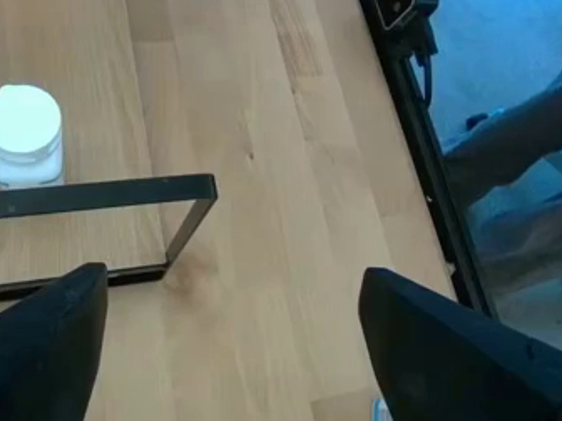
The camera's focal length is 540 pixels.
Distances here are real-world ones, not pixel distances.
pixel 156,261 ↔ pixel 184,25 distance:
0.23 m
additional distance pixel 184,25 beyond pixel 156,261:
0.12 m
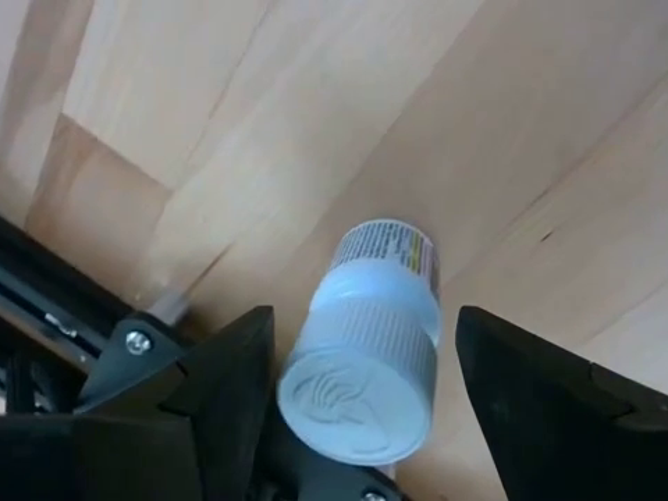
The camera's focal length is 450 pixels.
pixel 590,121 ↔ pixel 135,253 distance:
0.16 m
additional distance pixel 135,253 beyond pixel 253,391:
0.08 m
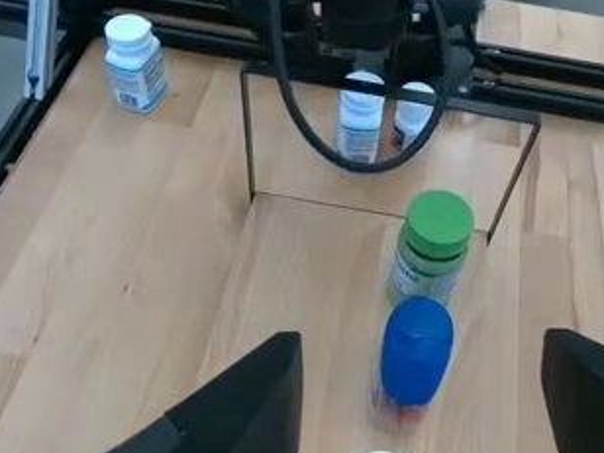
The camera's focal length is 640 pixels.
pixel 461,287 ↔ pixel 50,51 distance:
0.47 m
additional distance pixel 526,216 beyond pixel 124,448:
0.52 m
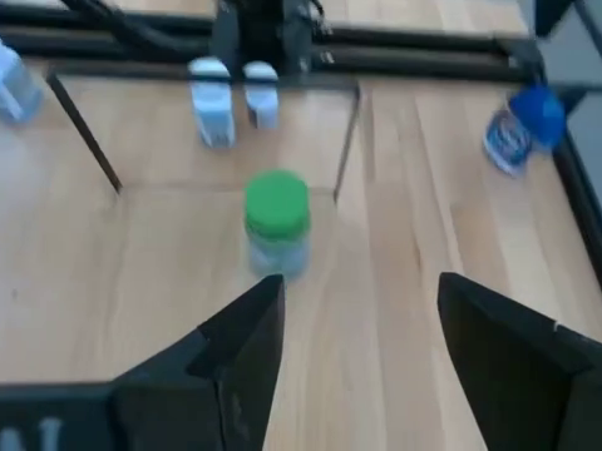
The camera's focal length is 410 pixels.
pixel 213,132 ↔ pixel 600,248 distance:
0.43 m
